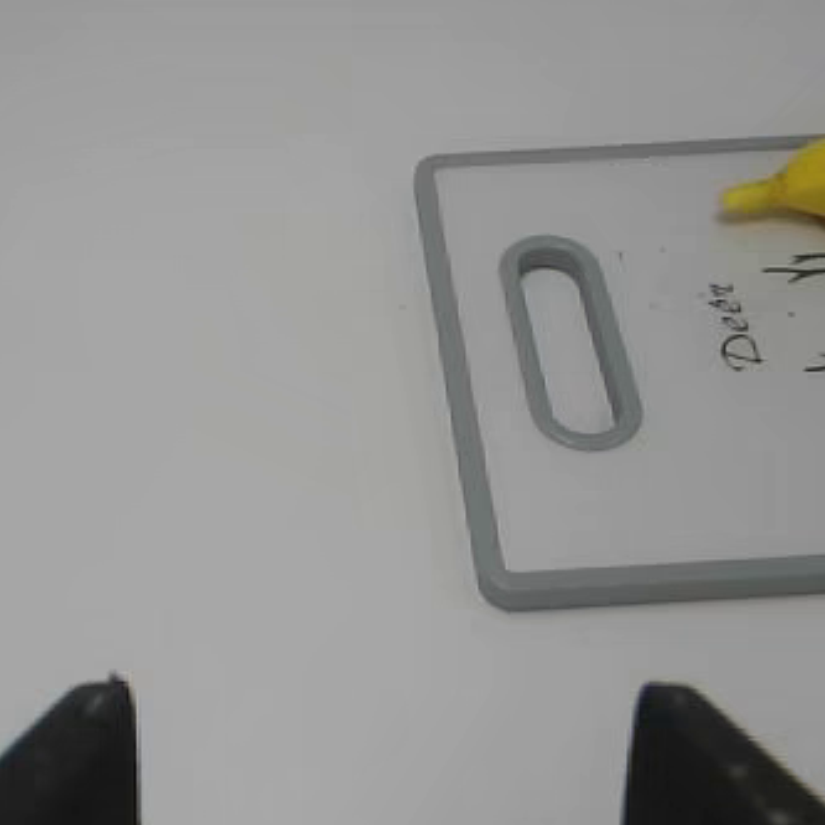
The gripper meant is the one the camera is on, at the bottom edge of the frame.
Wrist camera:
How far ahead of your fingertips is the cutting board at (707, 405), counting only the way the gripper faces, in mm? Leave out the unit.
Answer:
316
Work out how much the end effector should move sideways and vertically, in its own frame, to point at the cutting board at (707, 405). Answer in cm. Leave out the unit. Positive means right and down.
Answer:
[12.1, 6.4]
